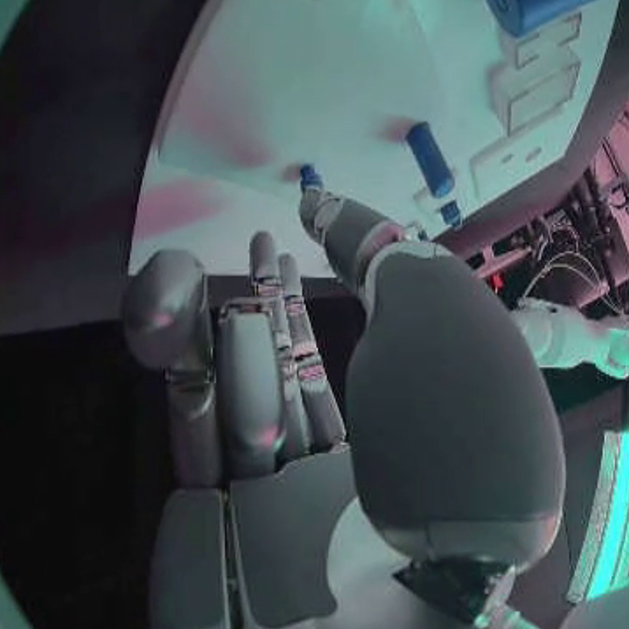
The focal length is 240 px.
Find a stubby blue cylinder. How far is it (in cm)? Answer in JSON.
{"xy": [434, 167], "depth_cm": 12.2}
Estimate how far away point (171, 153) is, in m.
0.08
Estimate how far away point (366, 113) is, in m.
0.12
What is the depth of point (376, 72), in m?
0.10
